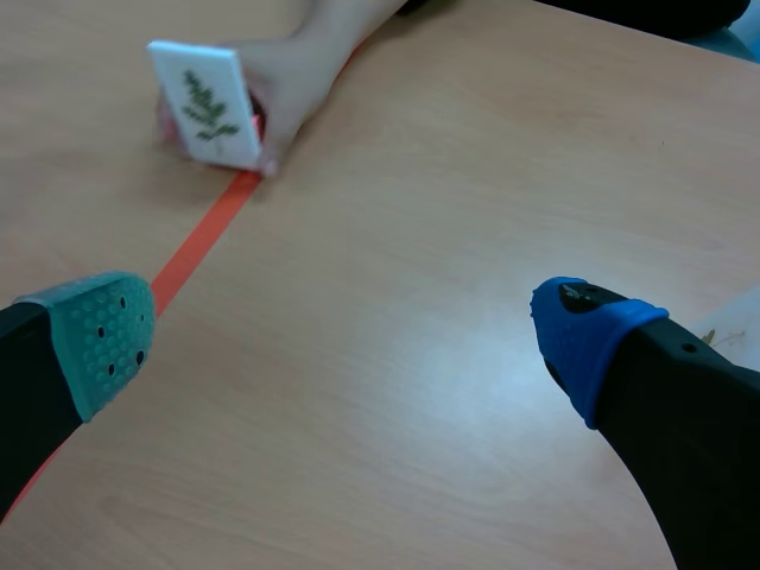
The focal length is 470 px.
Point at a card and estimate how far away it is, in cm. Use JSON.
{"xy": [202, 80], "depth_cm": 31.1}
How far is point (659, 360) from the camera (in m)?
0.07
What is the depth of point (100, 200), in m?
0.36
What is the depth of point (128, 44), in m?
0.45
